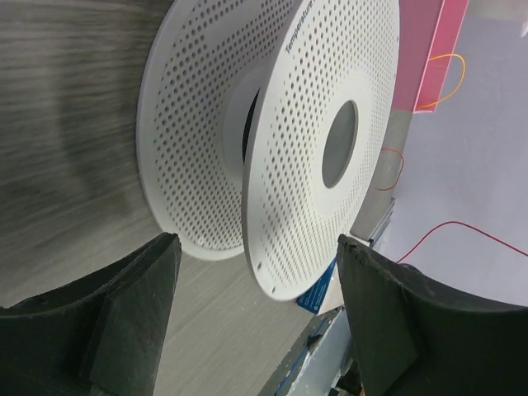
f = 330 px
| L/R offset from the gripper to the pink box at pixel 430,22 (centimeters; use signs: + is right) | +15.7 |
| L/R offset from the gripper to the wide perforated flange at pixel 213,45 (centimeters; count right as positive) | -2.3 |
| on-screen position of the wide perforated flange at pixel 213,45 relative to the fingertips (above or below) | above |
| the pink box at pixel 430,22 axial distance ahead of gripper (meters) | 0.229 |
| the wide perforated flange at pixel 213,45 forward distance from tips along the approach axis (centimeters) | 9.1 |
